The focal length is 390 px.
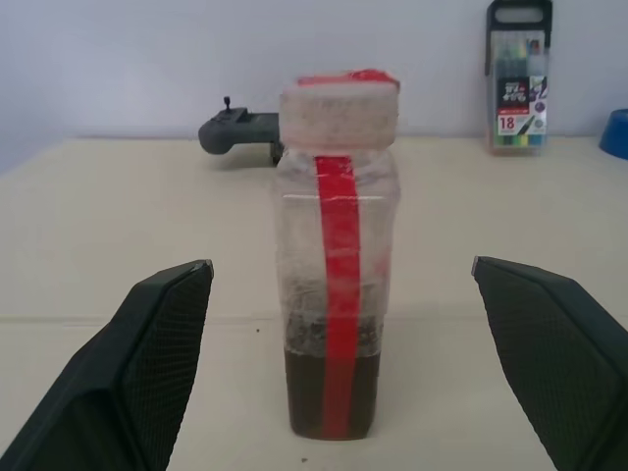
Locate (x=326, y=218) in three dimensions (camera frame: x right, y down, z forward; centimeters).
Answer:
(0.4, -0.6, 13.3)

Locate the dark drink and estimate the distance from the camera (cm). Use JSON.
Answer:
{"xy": [331, 393], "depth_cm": 17.5}

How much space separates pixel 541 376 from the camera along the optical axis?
0.07 metres

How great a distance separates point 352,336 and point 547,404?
91 mm

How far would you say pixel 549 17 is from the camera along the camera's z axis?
0.52 metres

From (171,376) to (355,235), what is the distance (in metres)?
0.08

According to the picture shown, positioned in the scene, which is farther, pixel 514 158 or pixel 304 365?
pixel 514 158

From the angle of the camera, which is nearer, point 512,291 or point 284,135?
point 512,291

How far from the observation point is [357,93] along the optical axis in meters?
0.12

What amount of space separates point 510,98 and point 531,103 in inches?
1.14

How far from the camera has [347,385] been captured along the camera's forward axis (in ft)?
0.56

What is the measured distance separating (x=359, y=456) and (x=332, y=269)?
0.11 metres

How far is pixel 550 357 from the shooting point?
7.1 centimetres

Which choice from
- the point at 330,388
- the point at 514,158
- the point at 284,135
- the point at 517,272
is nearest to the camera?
the point at 517,272

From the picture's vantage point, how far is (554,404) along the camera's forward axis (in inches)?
2.77

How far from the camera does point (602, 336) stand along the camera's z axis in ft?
0.20

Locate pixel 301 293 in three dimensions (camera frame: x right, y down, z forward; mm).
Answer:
(-4, 22, 152)

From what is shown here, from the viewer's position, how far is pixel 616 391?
5.7cm
